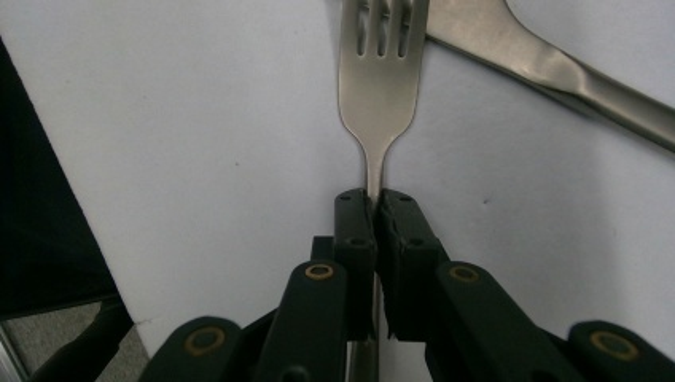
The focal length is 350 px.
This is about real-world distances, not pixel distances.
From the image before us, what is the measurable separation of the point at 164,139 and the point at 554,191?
0.381 feet

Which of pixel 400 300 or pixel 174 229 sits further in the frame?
pixel 174 229

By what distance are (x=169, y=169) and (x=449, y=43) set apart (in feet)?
0.29

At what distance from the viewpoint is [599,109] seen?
9.8 centimetres

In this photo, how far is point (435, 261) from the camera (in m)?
0.07

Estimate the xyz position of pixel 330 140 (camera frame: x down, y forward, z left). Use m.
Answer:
(-0.015, 0.101, 0.002)

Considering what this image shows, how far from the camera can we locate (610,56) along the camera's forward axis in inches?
3.89

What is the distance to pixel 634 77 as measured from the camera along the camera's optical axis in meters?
0.10

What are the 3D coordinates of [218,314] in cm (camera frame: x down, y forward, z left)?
(3.9, 10.9, 3.7)

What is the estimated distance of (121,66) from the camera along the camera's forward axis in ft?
0.32

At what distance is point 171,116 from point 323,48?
48mm

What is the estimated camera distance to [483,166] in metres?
0.10

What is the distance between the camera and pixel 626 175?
0.10 metres

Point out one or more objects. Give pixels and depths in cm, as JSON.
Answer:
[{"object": "fork", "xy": [379, 88], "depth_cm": 9.3}]

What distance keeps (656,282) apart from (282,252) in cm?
11.9

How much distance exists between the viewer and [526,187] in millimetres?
102

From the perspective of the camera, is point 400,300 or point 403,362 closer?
point 400,300

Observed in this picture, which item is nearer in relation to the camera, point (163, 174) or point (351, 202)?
point (351, 202)
